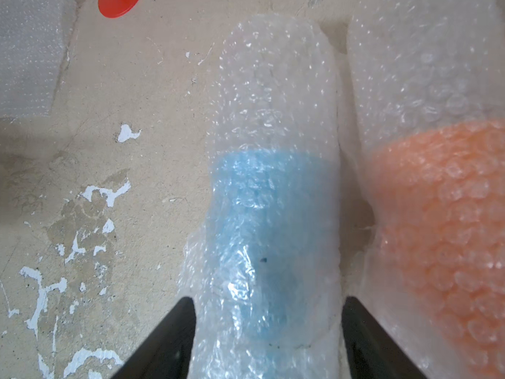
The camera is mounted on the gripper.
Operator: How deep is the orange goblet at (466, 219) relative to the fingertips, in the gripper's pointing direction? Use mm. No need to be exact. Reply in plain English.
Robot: 27 mm forward.
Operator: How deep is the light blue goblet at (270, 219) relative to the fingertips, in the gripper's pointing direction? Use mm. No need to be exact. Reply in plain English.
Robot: 43 mm forward.
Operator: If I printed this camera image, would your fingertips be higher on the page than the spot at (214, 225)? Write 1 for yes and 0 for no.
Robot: 0.
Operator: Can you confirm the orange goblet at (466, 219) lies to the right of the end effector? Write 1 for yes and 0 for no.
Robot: 1
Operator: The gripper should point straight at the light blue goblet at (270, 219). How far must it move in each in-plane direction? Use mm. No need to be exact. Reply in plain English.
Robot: Jog 1 mm right and 9 mm up.
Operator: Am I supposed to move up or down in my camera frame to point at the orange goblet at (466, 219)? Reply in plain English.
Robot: Looks like up.
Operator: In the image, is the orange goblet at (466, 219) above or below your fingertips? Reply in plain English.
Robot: The orange goblet at (466, 219) appears above the fingertips in the image.
